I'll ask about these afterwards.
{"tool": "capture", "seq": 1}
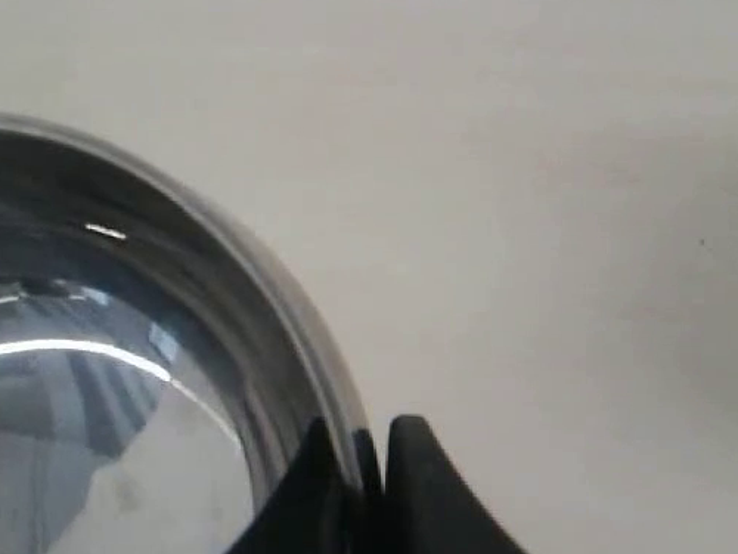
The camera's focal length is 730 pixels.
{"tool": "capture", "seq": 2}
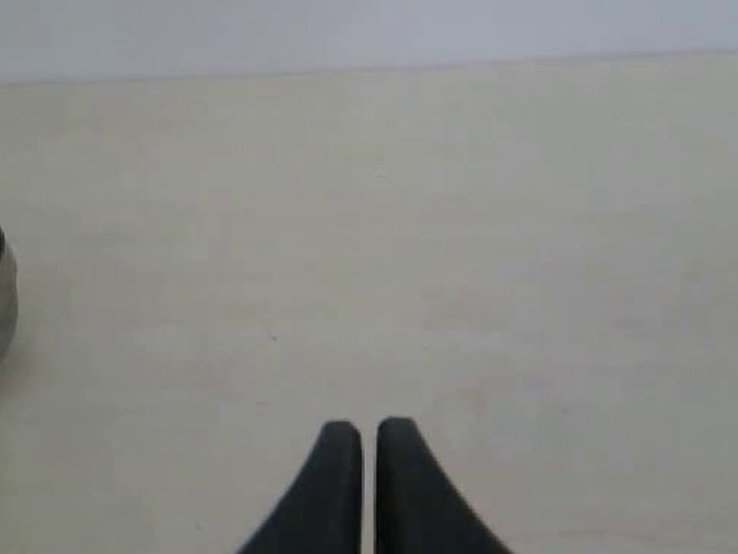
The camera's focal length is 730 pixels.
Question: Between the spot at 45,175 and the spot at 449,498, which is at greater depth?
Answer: The spot at 45,175 is deeper.

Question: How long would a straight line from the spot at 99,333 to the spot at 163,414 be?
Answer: About 79 mm apart.

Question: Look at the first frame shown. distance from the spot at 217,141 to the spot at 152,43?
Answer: Around 79 mm.

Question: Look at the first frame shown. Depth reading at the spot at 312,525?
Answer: About 84 mm.

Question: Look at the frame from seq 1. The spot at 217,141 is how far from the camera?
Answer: Depth: 369 mm.

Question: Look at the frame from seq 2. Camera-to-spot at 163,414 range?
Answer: 347 mm from the camera.

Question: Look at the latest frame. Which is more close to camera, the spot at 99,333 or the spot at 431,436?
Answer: That's the spot at 431,436.

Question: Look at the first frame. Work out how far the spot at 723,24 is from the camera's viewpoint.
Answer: I'd say 345 mm.

